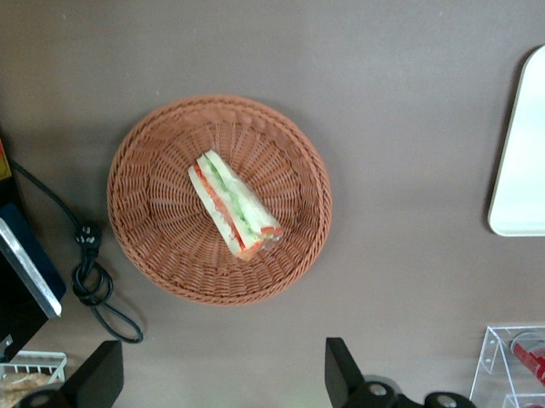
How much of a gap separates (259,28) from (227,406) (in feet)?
2.076

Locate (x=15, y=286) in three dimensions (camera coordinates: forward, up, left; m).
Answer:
(0.469, -0.111, 0.344)

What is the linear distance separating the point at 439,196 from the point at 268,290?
0.283 m

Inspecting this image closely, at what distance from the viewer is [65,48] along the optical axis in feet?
1.470

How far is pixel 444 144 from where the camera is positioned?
0.489 m

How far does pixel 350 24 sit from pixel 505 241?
395 mm

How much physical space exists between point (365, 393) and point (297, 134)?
0.357 m

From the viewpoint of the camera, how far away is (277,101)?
469 millimetres

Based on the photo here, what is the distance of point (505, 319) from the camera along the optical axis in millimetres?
583

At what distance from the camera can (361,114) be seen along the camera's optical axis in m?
0.476

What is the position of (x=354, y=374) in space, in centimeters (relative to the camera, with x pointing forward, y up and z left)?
(11.7, -5.8, -2.8)

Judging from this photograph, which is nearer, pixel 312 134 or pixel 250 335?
pixel 312 134

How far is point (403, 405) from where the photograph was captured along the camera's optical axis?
0.099 metres

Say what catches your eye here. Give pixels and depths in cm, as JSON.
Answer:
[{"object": "round wicker basket", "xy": [163, 253], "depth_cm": 51.3}]

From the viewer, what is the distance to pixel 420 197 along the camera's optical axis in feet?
1.686

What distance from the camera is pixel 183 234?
0.518m

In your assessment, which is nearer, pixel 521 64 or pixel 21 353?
pixel 521 64

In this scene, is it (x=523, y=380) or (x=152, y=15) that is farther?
(x=523, y=380)
